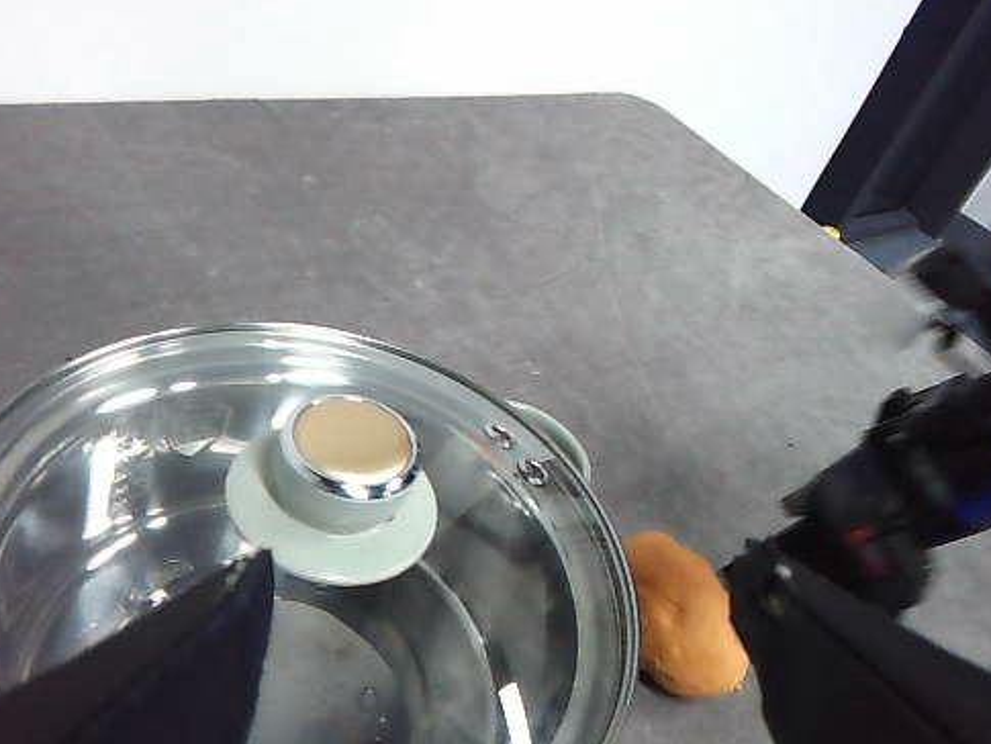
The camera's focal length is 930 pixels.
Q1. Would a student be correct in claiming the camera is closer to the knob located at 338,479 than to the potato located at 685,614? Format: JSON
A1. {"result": "yes"}

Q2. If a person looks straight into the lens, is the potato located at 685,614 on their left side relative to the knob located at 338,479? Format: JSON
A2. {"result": "yes"}

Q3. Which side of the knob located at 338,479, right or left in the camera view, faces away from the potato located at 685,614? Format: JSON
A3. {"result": "left"}

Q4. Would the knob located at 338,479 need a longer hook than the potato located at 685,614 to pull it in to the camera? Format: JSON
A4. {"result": "no"}

